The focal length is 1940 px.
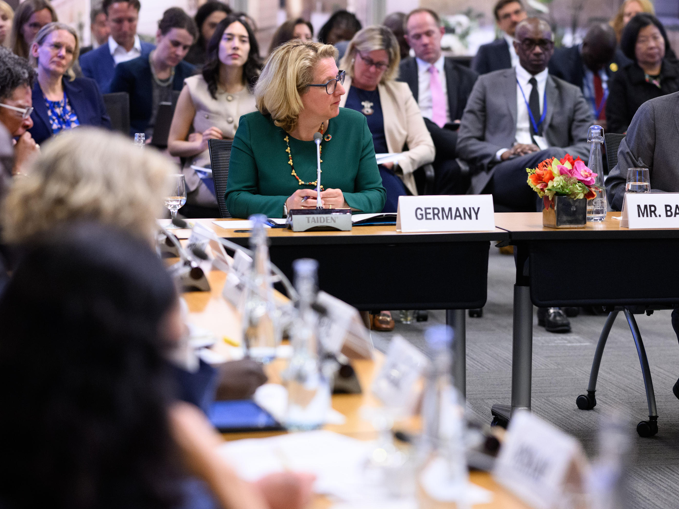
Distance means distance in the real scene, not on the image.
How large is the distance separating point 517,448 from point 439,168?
8963 mm

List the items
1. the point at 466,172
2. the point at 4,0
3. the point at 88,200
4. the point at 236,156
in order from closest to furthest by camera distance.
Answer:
the point at 88,200, the point at 236,156, the point at 466,172, the point at 4,0

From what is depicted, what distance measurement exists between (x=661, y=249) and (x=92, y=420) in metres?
4.27

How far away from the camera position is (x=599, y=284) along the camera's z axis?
18.9ft

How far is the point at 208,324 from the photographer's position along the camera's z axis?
3.93 meters

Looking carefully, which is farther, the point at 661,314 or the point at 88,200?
the point at 661,314

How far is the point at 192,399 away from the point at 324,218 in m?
3.22

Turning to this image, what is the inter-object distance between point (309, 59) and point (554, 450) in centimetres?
472

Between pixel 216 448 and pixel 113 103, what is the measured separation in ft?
27.8

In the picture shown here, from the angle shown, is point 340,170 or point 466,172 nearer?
point 340,170

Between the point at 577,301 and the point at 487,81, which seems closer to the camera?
the point at 577,301

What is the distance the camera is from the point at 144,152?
7.62ft

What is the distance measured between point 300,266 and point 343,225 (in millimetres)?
2979

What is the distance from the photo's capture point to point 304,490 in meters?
2.23

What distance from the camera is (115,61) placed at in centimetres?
1216

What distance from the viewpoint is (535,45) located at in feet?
34.5

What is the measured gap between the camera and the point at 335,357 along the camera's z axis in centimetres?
308

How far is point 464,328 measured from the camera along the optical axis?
596 centimetres

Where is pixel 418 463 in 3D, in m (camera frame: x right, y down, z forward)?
(0.08, 0.22, 2.05)

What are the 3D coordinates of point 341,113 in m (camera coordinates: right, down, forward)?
(0.01, -0.52, 7.16)

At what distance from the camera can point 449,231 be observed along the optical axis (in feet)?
18.9

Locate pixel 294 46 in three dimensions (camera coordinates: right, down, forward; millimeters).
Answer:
(-160, -734, 6866)

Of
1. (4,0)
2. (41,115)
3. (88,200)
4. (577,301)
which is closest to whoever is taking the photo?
(88,200)
